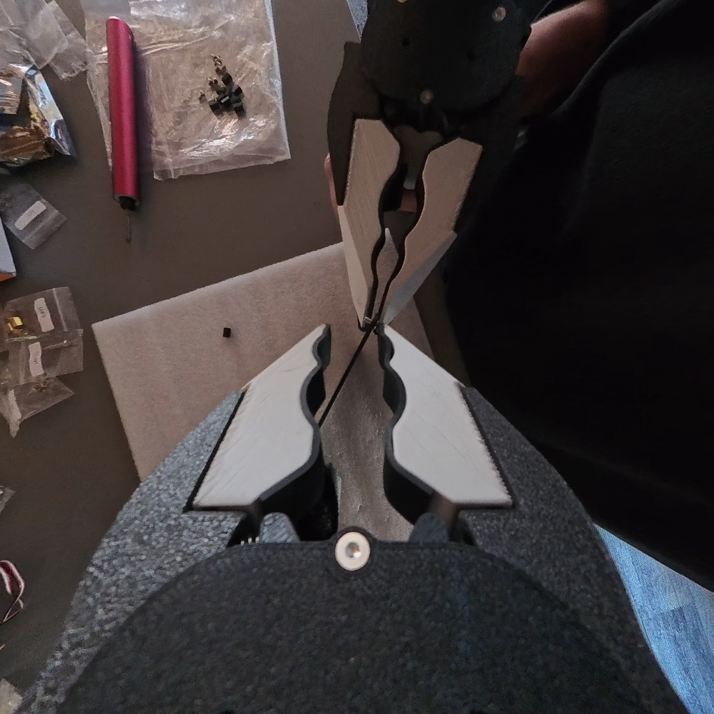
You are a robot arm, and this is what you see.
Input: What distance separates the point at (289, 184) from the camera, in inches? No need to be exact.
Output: Approximately 11 in.
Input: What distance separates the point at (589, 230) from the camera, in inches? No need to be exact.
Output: Approximately 7 in.
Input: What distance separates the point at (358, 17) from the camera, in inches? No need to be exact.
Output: Approximately 12 in.
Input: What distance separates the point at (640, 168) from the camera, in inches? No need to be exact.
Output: Approximately 5 in.
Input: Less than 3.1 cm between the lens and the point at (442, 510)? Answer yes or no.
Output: No.
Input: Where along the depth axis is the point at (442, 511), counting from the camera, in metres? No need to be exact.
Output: Approximately 0.06 m.
